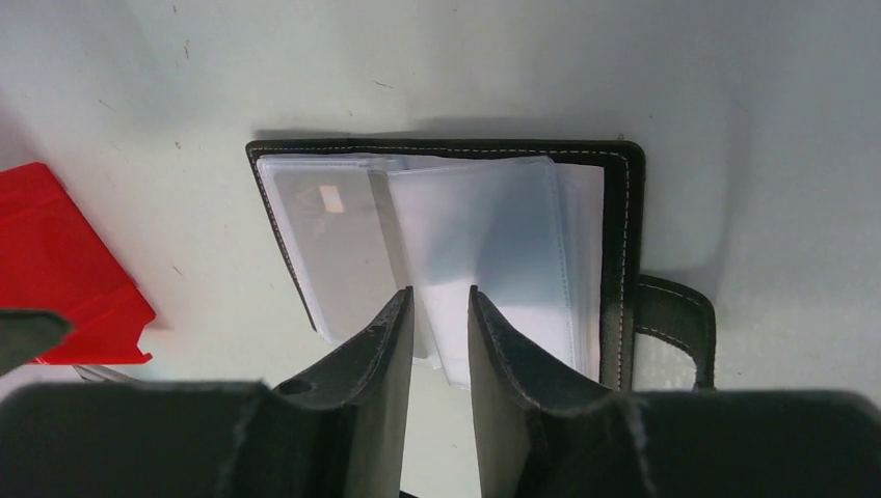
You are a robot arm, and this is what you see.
### I need the approach-axis distance from the fingertips to the pale grey card located at 327,233. (in cm) Return JSON.
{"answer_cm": 3.9}

### Find the left/right offset of the holder located at 626,239 relative to the tips of the gripper. (in cm) Return JSON. Count left as positive.
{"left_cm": -5.2}

### Is my end effector aligned on the pale grey card located at 327,233 inside 3.5 centimeters? Return JSON.
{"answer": false}

